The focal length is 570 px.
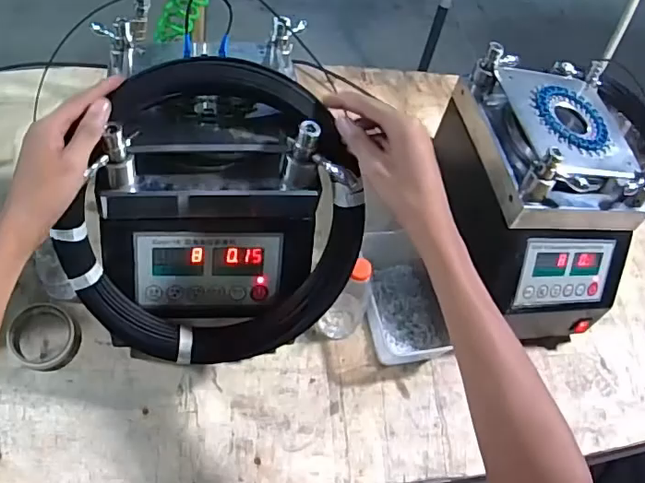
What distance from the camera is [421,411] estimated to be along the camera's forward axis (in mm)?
692

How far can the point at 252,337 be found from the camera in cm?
58.0

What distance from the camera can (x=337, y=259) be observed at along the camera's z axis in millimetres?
579

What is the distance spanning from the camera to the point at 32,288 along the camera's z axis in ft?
2.202

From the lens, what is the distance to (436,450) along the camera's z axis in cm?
66.8

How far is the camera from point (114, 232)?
54.0 cm

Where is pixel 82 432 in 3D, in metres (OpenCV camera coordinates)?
(-0.270, 0.222, 0.585)

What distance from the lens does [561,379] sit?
2.476 feet

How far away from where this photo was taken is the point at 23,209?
15.62 inches

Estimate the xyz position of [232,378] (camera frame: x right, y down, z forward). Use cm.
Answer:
(-10.6, 16.7, 66.9)

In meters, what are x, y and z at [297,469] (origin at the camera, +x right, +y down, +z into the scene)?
(-0.020, 0.261, 0.621)

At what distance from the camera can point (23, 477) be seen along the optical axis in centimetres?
53.7
